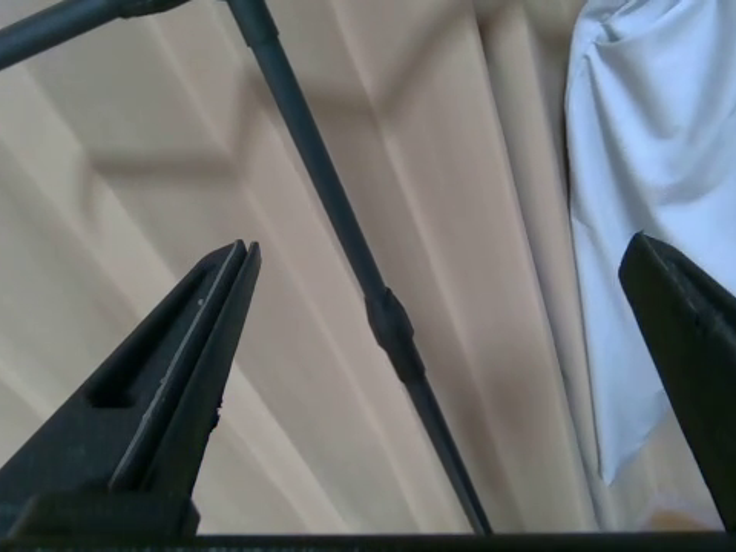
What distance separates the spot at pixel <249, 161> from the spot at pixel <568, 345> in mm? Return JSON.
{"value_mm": 479}
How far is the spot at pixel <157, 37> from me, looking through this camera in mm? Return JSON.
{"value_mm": 492}
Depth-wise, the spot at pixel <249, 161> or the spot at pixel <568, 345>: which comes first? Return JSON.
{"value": "spot at pixel <249, 161>"}
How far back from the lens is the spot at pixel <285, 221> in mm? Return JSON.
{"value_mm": 578}
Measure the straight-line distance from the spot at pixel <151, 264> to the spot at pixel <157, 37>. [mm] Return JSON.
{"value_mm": 229}
